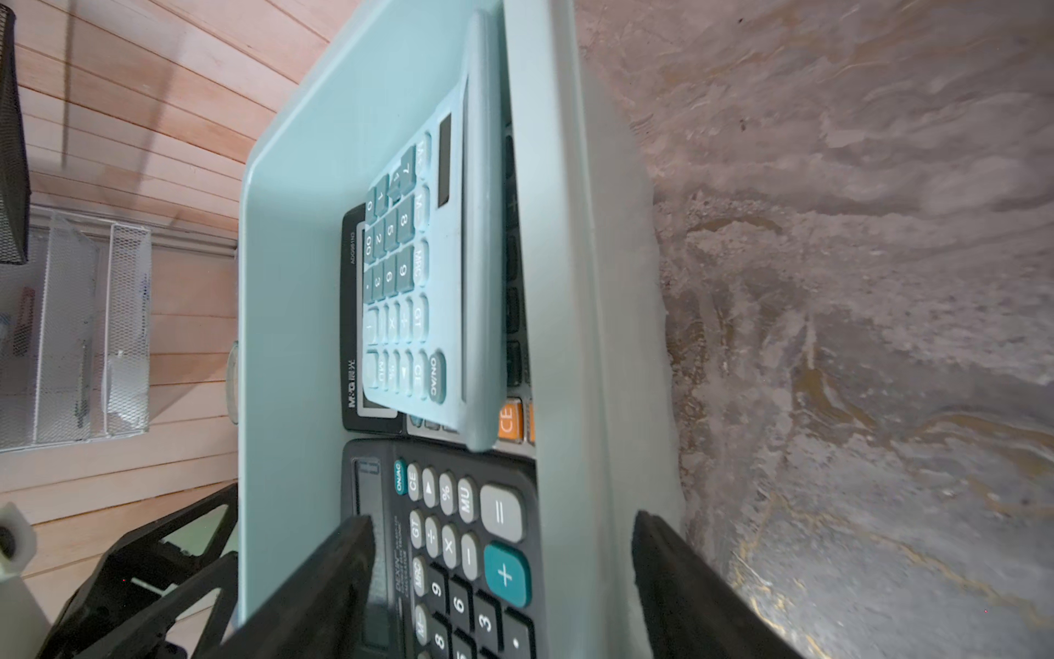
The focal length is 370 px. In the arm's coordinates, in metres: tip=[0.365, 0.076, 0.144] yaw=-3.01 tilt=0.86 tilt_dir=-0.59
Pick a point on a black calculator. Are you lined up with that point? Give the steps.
Black calculator: at (455, 600)
Going straight down, the gripper lands at: (671, 443)
Error right in the image: about -0.060 m
Error up in the image: about -0.056 m
Image right, in the arm's axes = (cos(yaw), sin(yaw)) = (cos(-3.01), sin(-3.01)) = (-0.991, -0.131)
Image up, in the arm's axes = (-sin(yaw), cos(yaw)) = (0.131, -0.991)
Move = error right * image right + error up * image up = -0.060 * (-0.991, -0.131) + (-0.056) * (0.131, -0.991) = (0.052, 0.063) m
New position = tip + move = (0.365, 0.076) + (0.052, 0.063) = (0.417, 0.139) m
Length of the move = sqrt(0.052^2 + 0.063^2) = 0.082 m
Lined up (within 0.02 m)? 0.082 >= 0.02, so no
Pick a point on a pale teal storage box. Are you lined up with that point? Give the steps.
Pale teal storage box: at (371, 90)
Going straight down, the gripper lands at: (671, 443)
Error right in the image: about -0.077 m
Error up in the image: about 0.146 m
Image right, in the arm's axes = (cos(yaw), sin(yaw)) = (cos(-3.01), sin(-3.01)) = (-0.991, -0.131)
Image up, in the arm's axes = (-sin(yaw), cos(yaw)) = (0.131, -0.991)
Move = error right * image right + error up * image up = -0.077 * (-0.991, -0.131) + 0.146 * (0.131, -0.991) = (0.095, -0.135) m
New position = tip + move = (0.365, 0.076) + (0.095, -0.135) = (0.460, -0.059) m
Length of the move = sqrt(0.095^2 + (-0.135)^2) = 0.165 m
Lined up (within 0.02 m)? 0.165 >= 0.02, so no
